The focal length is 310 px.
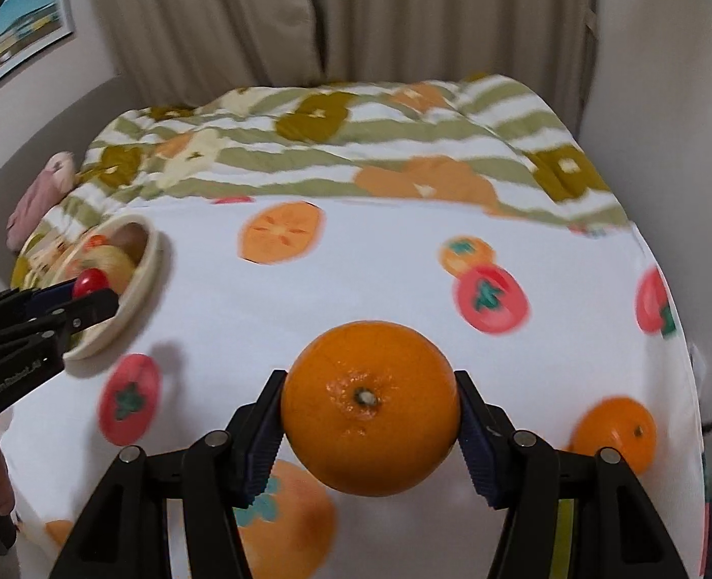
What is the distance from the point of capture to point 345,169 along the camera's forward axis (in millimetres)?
644

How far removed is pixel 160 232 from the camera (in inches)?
12.63

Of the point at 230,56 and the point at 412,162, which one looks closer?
the point at 412,162

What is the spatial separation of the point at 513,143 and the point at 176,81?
4.900 ft

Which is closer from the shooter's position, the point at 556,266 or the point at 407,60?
the point at 556,266

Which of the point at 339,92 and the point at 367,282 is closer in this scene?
the point at 367,282

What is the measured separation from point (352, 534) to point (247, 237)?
0.263m

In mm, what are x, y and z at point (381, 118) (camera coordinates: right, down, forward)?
(60, -427, 692)

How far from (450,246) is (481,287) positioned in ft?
0.155

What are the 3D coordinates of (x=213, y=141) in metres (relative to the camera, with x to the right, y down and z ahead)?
(-0.452, -0.467, 0.830)

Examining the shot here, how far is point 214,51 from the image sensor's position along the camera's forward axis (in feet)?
3.092

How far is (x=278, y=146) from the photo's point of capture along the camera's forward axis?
30.23 inches

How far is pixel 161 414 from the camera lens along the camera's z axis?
18.9cm

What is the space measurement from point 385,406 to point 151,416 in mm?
208

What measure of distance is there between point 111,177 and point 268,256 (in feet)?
3.343

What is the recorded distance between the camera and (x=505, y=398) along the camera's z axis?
17.4cm

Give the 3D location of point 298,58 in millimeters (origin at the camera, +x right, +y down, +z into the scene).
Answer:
(-216, -843, 897)

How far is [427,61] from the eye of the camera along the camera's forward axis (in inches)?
37.19

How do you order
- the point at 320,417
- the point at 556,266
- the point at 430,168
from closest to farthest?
the point at 320,417, the point at 556,266, the point at 430,168

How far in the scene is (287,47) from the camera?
863 mm

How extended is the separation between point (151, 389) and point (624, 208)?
3.785 ft

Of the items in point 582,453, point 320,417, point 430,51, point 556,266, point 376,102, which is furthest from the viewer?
point 430,51

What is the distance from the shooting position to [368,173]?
0.627 metres
